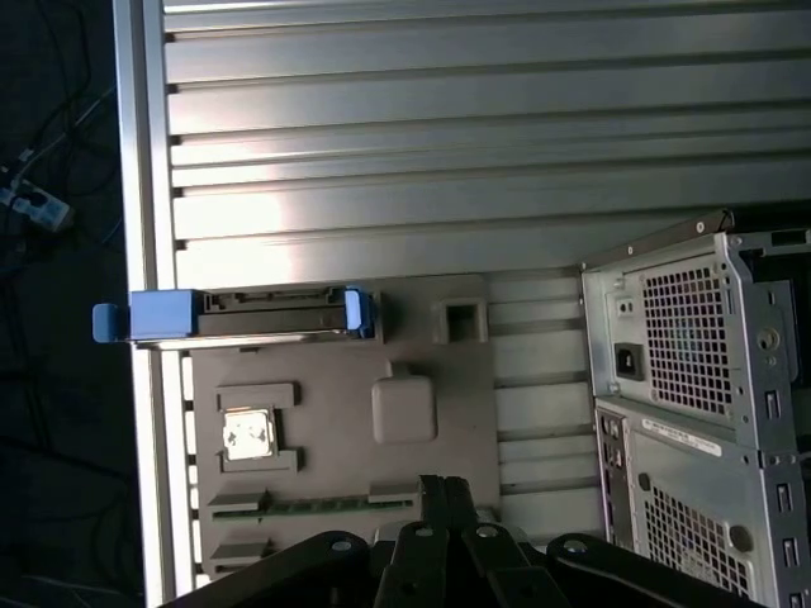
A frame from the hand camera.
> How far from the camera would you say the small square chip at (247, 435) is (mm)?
350 mm
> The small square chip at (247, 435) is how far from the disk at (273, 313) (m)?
0.166 m
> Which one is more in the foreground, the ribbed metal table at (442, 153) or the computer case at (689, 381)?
The computer case
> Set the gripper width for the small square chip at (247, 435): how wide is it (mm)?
35 mm
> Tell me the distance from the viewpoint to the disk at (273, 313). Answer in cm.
21.8 cm
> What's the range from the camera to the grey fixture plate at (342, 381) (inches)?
14.4 in
